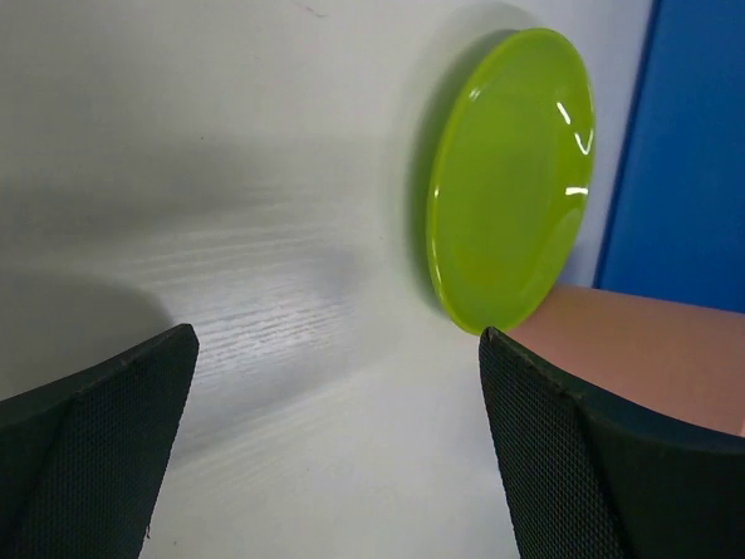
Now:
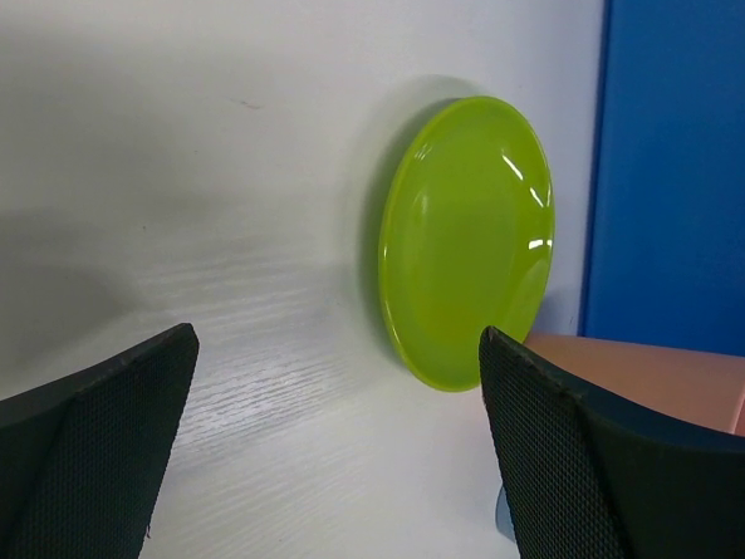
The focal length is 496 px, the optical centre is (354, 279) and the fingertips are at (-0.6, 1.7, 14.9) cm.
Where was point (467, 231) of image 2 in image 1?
[511, 175]
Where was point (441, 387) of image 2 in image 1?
[474, 331]
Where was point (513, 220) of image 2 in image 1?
[554, 166]
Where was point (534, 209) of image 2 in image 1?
[576, 155]
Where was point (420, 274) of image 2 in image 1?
[464, 217]
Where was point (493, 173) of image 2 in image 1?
[540, 116]
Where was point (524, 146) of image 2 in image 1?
[574, 86]
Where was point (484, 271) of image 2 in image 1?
[521, 217]
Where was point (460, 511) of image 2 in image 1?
[472, 458]
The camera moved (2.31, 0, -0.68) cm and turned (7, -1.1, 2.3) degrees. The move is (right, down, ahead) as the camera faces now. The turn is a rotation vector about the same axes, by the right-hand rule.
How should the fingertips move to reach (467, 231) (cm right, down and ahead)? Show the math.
Same point in image 1: (511, 175)
Lens distortion: small
Corrected for the turn = (511, 175) rotated by (-7, 1.1, -2.3) degrees = (515, 230)
Disparity in x = 515 - 467 = 48 px
Pixels from centre = 515 - 354 = 161 px
Depth = (focal length * move right - pixels from centre * move ahead) / disparity = (496 * 2.31 - 161 * (-0.68)) / 48 = (1145.76 - (-109.48)) / 48 = 1255.24 / 48 = 26.2 cm
Right of the camera = (x - centre x) * depth / focal length = (467 - 354) * 26.2 / 496 = 6.0 cm
Down from the camera = (y - centre y) * depth / focal length = (231 - 279) * 26.2 / 496 = -2.5 cm
Offset = (right, down, depth) - fingertips = (6.0, -2.5, 26.2) - (-0.6, 1.7, 14.9) = (6.6, -4.2, 11.3) cm
Would closing now pinch that exact spot? no
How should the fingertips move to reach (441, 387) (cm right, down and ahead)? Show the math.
Same point in image 1: (474, 331)
Lens distortion: small
Corrected for the turn = (474, 331) rotated by (-7, 1.1, -2.3) degrees = (490, 389)
Disparity in x = 490 - 441 = 49 px
Pixels from centre = 490 - 354 = 136 px
Depth = (focal length * move right - pixels from centre * move ahead) / disparity = (496 * 2.31 - 136 * (-0.68)) / 49 = (1145.76 - (-92.48)) / 49 = 1238.24 / 49 = 25.3 cm
Right of the camera = (x - centre x) * depth / focal length = (441 - 354) * 25.3 / 496 = 4.4 cm
Down from the camera = (y - centre y) * depth / focal length = (387 - 279) * 25.3 / 496 = 5.5 cm
Offset = (right, down, depth) - fingertips = (4.4, 5.5, 25.3) - (-0.6, 1.7, 14.9) = (5.0, 3.8, 10.4) cm
Would closing now pinch that exact spot? no
